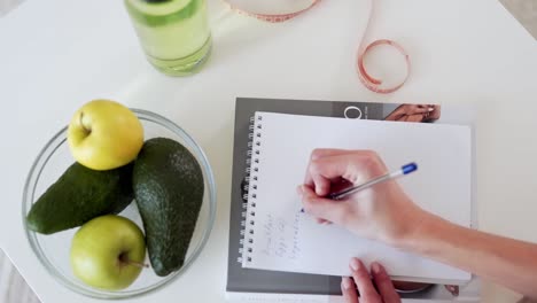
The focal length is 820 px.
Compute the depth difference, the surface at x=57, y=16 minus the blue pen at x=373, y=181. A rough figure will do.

139 mm.

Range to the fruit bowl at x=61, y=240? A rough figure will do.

786 mm.

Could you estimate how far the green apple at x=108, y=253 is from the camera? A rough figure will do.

729 mm.

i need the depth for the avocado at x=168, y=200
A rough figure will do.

746 mm.

